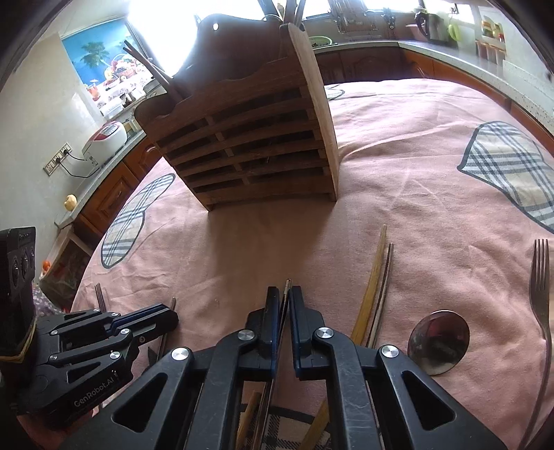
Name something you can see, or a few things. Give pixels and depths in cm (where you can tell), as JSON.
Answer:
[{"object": "round spoon bowl", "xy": [438, 346], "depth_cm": 7.5}, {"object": "dark thin chopstick", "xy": [286, 285]}, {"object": "rice cooker", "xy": [104, 142]}, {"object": "slatted wooden utensil holder", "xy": [249, 138], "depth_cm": 14.3}]

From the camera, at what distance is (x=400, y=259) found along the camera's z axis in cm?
12.0

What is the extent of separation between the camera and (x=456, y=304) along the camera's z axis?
3.46 inches

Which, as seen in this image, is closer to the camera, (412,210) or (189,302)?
(412,210)

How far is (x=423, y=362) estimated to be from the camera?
76 mm

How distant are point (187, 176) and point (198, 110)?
0.257ft

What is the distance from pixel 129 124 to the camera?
1.042 meters

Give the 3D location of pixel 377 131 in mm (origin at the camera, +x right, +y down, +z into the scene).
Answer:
(113, -124, 211)

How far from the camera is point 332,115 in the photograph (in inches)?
10.54

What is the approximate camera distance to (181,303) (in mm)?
159

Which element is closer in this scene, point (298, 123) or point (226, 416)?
point (226, 416)

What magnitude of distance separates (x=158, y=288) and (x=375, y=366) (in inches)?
7.66

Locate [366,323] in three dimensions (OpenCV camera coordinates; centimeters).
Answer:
(4.7, 4.8, 10.5)

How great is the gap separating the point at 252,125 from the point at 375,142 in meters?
0.141

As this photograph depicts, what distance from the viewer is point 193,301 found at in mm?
157

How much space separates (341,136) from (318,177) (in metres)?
0.106

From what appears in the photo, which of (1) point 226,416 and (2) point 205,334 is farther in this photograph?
(2) point 205,334

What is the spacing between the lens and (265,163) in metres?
0.160
